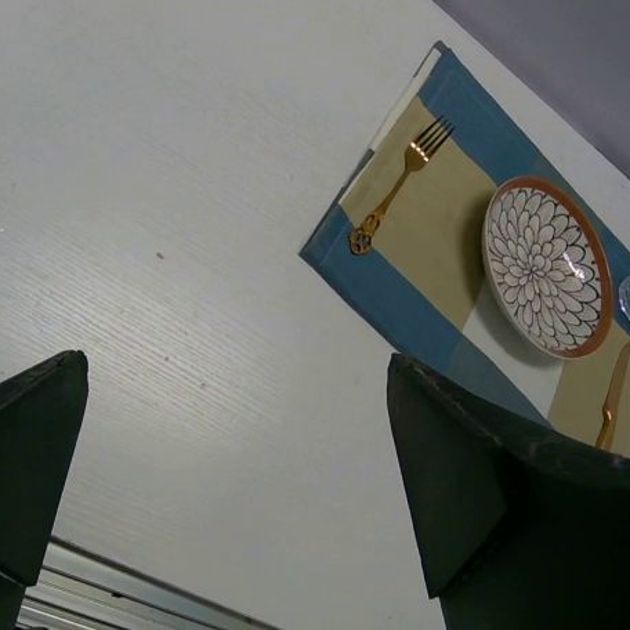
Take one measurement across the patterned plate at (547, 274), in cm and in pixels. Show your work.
Real size ≈ 20.4 cm
Edge pixels: (505, 184), (589, 352)
Size in the image = √((589 - 505)² + (352 - 184)²) = 188 px
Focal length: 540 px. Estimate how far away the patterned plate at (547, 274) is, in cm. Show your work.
Distance from the camera = focal length × real size / size in the image = 540 × 20.4 / 188 = 58.6 cm
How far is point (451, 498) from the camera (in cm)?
10.0
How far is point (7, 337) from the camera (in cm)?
36.0
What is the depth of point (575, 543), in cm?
6.1
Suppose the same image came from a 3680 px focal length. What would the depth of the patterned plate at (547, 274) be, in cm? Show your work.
Distance from the camera = focal length × real size / size in the image = 3680 × 20.4 / 188 = 399.3 cm
